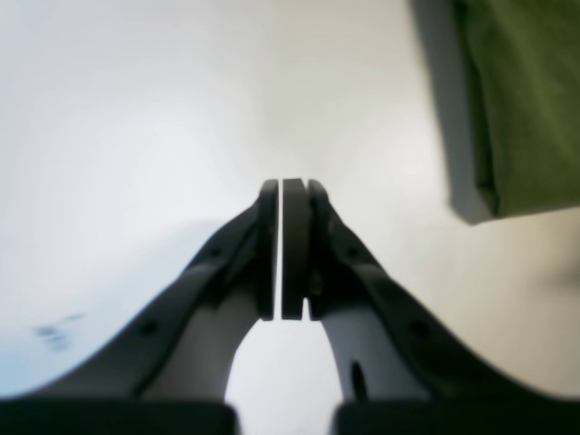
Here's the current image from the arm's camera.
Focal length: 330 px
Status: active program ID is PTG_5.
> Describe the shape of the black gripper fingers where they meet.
Tapered, narrowing to blunt tips
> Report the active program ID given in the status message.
PTG_5
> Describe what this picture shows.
A black gripper with its fingers close together is over a pale, plain surface, with part of a dark green, cloth-like item at the upper right and a blurry bluish patch at the lower left.
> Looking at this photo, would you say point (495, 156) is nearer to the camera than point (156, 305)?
nope
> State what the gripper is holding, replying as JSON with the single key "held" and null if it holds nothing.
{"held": null}
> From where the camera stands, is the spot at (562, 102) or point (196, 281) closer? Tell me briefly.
point (196, 281)
